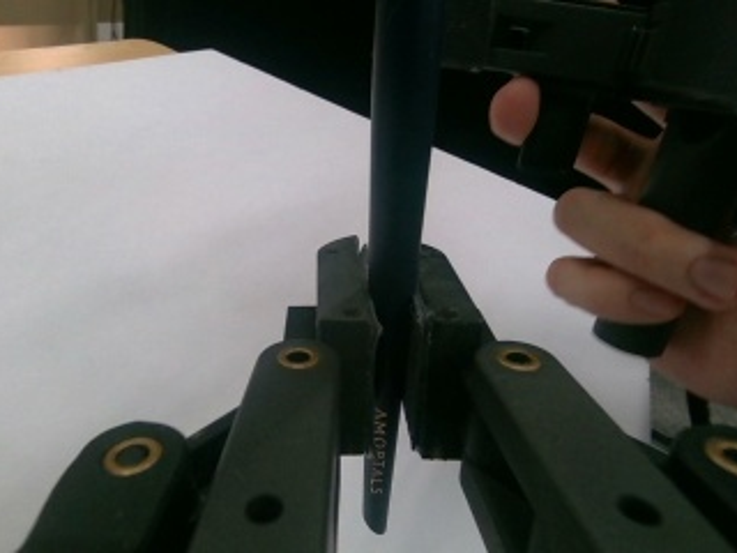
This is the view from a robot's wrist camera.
**Compute the depth of the point at column 576, row 127 in camera coordinates.**
0.159 m.

**Tell which is farther away: the point at column 544, row 408 or the point at column 717, row 397.**
The point at column 717, row 397.

**Give me the range from the camera to the point at column 687, row 88.**
0.134 m.

**Estimate the camera's range to the point at column 263, row 51.**
1.041 m.

**How far is it from the point at column 337, row 404 over to the point at column 687, row 88?**
0.127 m.

**What's the camera's distance to the point at column 337, row 404?**
0.065 m.

**distance from camera to the point at column 570, row 385?**
0.070 m.

**Estimate how far the point at column 717, row 397 lies from the point at column 263, row 51 in the physical scene.**
1.059 m.

